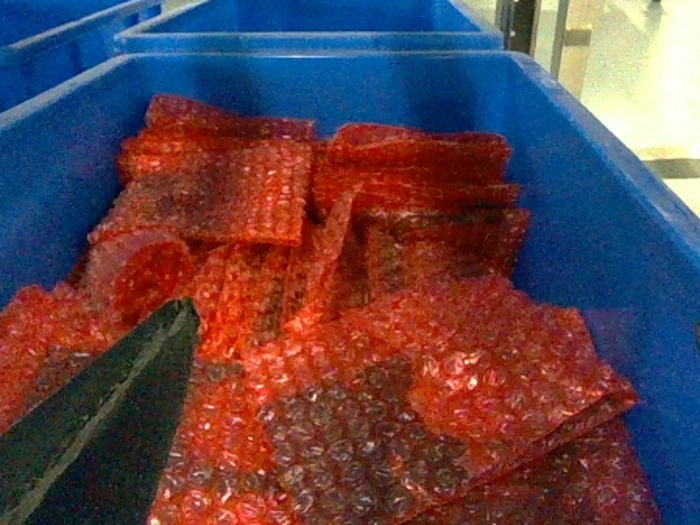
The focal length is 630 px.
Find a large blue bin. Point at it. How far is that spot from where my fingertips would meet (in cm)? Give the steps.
Where the fingertips would meet: at (442, 316), depth ≈ 10.1 cm
Large blue bin: at (256, 21), depth ≈ 99.8 cm
Ahead = object depth - fingertip depth = 99.8 - 10.1 = 89.7 cm
Right of the fingertips ≈ -21.7 cm
Down from the fingertips ≈ -27.0 cm
Total distance = sqrt(ahead^2 + right^2 + down^2) = sqrt(89.7^2 + (-21.7)^2 + (-27.0)^2) = 96.2 cm
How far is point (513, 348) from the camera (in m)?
0.266
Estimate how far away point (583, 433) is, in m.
0.247
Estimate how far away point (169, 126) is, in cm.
50.0
